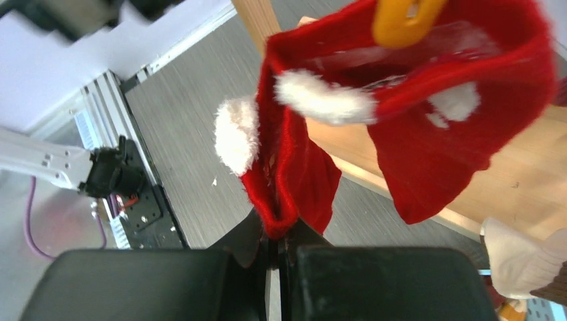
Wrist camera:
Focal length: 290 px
Operator: Q: distance between point [341, 58] and point [31, 146] (inches)?
Robot: My estimate is 18.6 inches.
Operator: Please determine how far apart point [283, 88] and point [212, 202] are. (Unit: inches)
Robot: About 19.1 inches, straight-line.
Operator: Is point [31, 146] at less than 7.2 inches from the camera?
Robot: No.
Operator: Compute the depth of point [341, 58] in camera coordinates. (Unit: inches)
Robot: The camera is 3.6 inches from point [341, 58].
